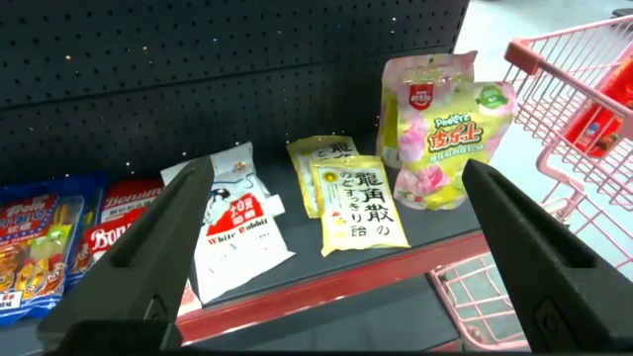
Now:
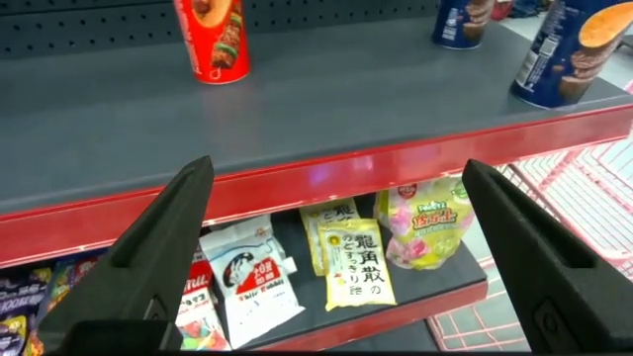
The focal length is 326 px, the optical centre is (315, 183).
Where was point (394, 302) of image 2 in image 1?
[406, 244]
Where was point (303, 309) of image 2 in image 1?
[292, 254]
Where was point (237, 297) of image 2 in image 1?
[208, 239]
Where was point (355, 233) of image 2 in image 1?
[355, 171]
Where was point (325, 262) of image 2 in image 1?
[320, 201]
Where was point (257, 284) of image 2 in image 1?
[234, 224]
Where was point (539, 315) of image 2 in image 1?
on the gripper
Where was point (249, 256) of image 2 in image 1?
[225, 193]
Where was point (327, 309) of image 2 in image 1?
[324, 253]
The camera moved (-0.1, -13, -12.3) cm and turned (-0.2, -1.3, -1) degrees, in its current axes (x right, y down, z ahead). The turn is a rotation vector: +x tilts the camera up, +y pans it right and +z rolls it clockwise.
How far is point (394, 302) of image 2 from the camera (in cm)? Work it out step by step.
In image 1: (406, 244)
Lens distortion: small
With the camera's turn undone = (406, 244) rotated by (0.2, 1.3, 1) degrees = (413, 245)
Shift in y = 245 - 302 = -57 px
Pixels from centre = 245 - 183 = 62 px
Depth = (focal length × move down - pixels from centre × move ahead) / shift = (326 × (-13) - 62 × (-12.3)) / (-57) = (-4238 - (-762.6)) / (-57) = -3475.4 / (-57) = 61.0 cm
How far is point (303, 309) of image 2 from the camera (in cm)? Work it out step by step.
In image 1: (292, 254)
Lens distortion: small
With the camera's turn undone = (292, 254) rotated by (0.2, 1.3, 1) degrees = (298, 252)
Shift in y = 252 - 309 = -57 px
Pixels from centre = 252 - 183 = 69 px
Depth = (focal length × move down - pixels from centre × move ahead) / shift = (326 × (-13) - 69 × (-12.3)) / (-57) = (-4238 - (-848.7)) / (-57) = -3389.3 / (-57) = 59.5 cm
